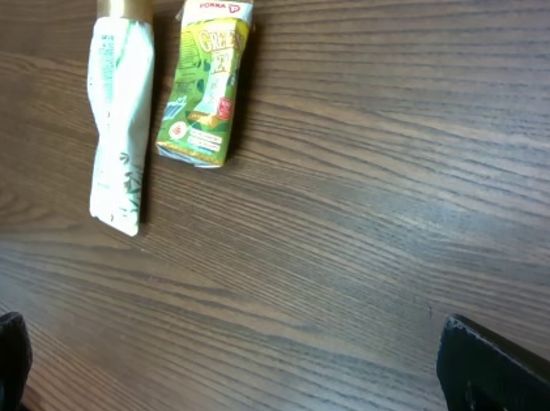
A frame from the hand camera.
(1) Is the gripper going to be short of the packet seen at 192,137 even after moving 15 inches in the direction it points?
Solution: no
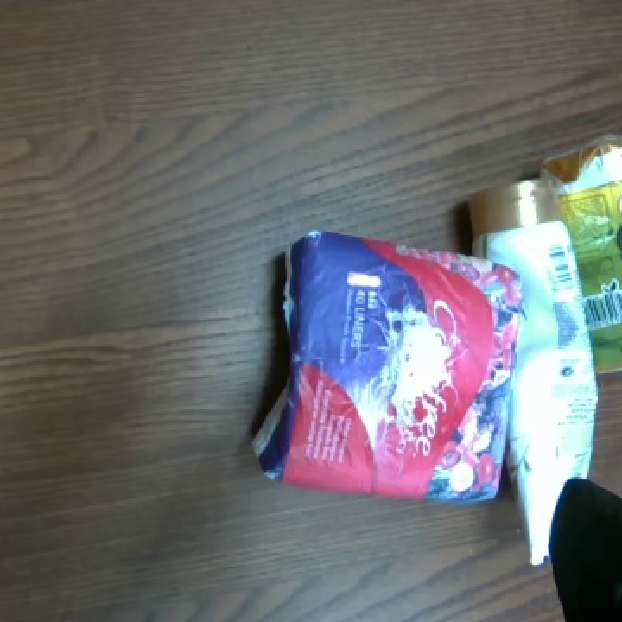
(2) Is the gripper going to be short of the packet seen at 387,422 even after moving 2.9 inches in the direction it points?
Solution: yes
